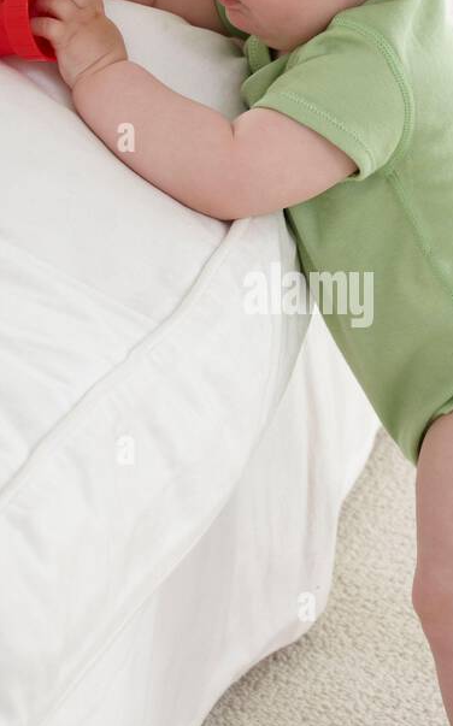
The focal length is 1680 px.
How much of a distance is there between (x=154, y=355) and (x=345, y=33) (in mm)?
250

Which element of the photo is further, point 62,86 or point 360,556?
point 360,556

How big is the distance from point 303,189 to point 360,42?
98 millimetres

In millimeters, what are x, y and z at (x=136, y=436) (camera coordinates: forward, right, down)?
(862, -46, 38)

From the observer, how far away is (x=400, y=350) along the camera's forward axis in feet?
3.58

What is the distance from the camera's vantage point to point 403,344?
1.09 m

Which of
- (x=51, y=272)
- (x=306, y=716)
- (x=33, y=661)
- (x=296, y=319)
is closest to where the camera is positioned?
(x=33, y=661)

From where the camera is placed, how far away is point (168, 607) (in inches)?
44.1

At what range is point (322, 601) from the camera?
1.37 meters

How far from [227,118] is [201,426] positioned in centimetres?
22

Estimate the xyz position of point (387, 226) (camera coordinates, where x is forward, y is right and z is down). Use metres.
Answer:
(1.06, 0.10, -0.09)

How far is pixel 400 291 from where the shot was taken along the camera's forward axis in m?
1.07

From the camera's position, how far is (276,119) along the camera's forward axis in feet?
3.21

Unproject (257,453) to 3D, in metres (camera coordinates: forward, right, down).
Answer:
(1.21, 0.02, 0.07)

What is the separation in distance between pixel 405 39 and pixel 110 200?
21 cm

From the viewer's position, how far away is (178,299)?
94cm

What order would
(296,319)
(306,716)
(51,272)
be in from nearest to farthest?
1. (51,272)
2. (296,319)
3. (306,716)

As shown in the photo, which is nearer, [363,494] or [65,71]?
[65,71]

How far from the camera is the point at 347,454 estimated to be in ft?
4.76

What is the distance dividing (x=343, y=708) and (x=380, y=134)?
0.52 metres

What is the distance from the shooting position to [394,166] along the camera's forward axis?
1.04 metres

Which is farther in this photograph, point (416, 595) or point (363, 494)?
point (363, 494)

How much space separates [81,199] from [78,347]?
114 mm
